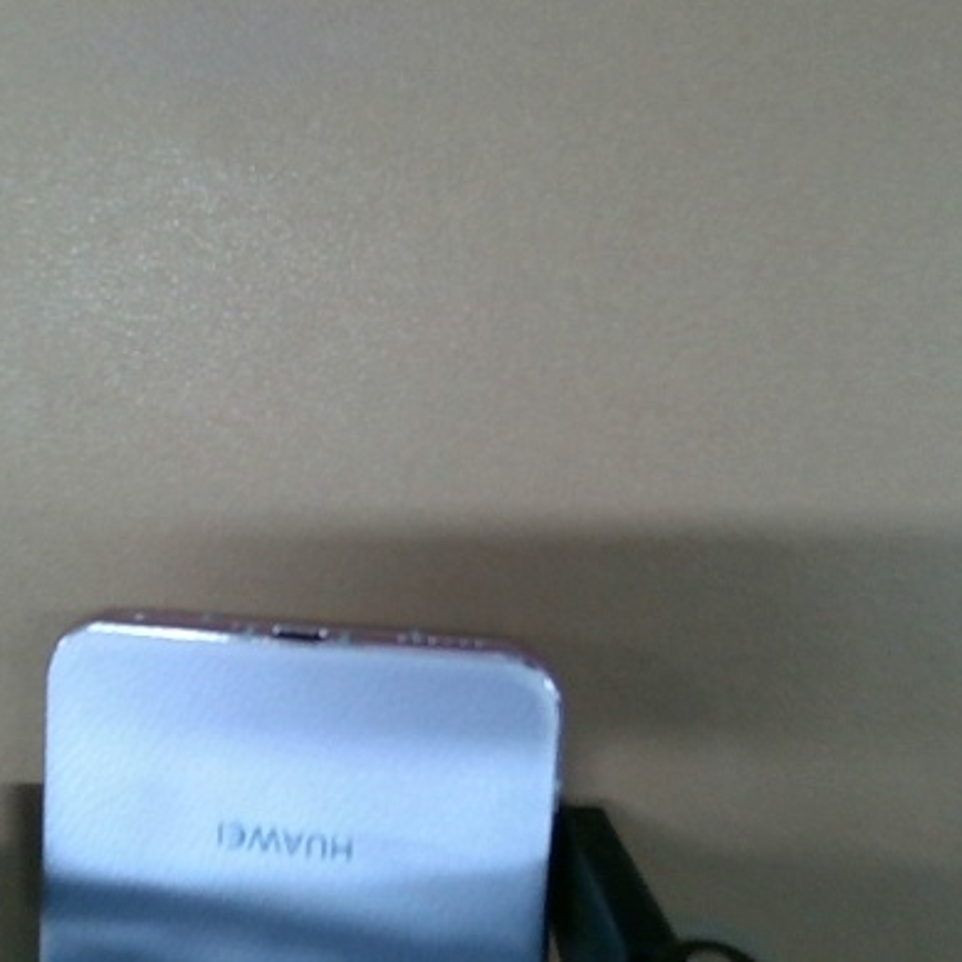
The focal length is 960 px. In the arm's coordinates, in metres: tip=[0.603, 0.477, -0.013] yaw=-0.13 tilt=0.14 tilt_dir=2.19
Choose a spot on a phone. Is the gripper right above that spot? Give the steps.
Phone: at (295, 851)
Spot straight below the gripper: (284, 829)
Offset right in the picture ≈ 0.006 m
Offset up in the picture ≈ 0.007 m, after correcting for the viewing angle (in raw pixels, the point is below the landing spot)
Picture right, in the arm's axes = (cos(yaw), sin(yaw)) = (cos(-0.13), sin(-0.13)) = (0.992, -0.130)
Picture up, in the arm's axes = (-sin(yaw), cos(yaw)) = (0.130, 0.992)
Move = offset right × picture right + offset up × picture up = 0.006 × (0.992, -0.130) + 0.007 × (0.130, 0.992) = (0.007, 0.006) m
Target = tip + move = (0.603, 0.477) + (0.007, 0.006) = (0.610, 0.483) m
Distance to move = √(0.007² + 0.006²) = 0.009 m
Lined up (within 0.02 m)? 0.009 < 0.02, so yes
